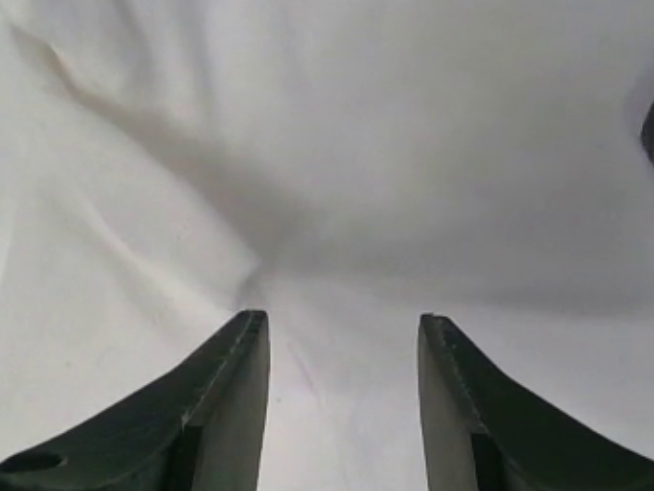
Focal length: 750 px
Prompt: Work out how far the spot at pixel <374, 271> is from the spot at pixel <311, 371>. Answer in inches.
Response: It comes to 1.4 in.

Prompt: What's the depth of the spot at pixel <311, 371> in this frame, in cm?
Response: The depth is 19.8 cm.

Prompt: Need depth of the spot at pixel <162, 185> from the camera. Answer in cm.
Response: Approximately 17.8 cm.

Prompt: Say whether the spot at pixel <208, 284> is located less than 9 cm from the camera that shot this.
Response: no

